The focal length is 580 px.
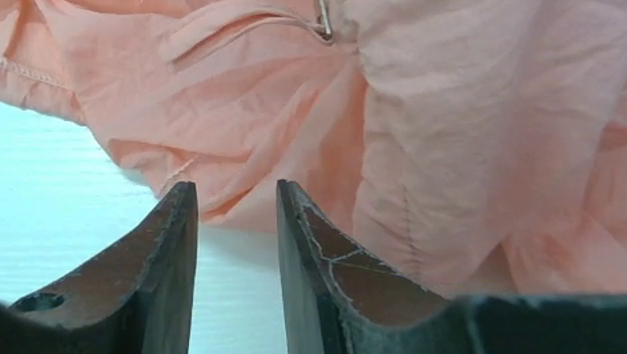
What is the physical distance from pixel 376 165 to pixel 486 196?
0.096ft

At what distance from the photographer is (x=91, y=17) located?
27.3 cm

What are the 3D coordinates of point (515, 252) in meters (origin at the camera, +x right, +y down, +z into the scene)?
(0.078, 0.029, 0.238)

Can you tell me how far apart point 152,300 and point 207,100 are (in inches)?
7.96

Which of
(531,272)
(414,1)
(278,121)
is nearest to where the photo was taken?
(414,1)

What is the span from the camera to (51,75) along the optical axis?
28.5 cm

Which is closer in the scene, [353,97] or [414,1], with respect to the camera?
[414,1]

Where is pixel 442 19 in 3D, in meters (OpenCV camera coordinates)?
(0.027, -0.034, 0.124)

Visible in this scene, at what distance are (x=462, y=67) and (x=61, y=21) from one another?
22.1cm

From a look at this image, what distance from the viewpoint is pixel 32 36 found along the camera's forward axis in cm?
29.0

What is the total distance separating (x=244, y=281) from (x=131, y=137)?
0.283ft

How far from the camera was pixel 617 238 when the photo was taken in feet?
0.825

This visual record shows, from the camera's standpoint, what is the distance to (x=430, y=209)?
155mm

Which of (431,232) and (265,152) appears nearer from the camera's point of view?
(431,232)

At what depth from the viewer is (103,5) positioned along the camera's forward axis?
28.4 centimetres

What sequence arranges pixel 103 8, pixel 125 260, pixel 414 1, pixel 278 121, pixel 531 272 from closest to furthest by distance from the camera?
1. pixel 125 260
2. pixel 414 1
3. pixel 531 272
4. pixel 278 121
5. pixel 103 8

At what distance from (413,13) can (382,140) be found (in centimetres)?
3.8

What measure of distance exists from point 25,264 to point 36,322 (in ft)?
0.840

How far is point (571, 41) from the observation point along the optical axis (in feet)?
0.453

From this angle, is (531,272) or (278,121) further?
(278,121)

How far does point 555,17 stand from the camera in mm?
134

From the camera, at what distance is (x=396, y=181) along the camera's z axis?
6.16 inches

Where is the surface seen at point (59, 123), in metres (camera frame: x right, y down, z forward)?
(-0.132, -0.028, 0.284)
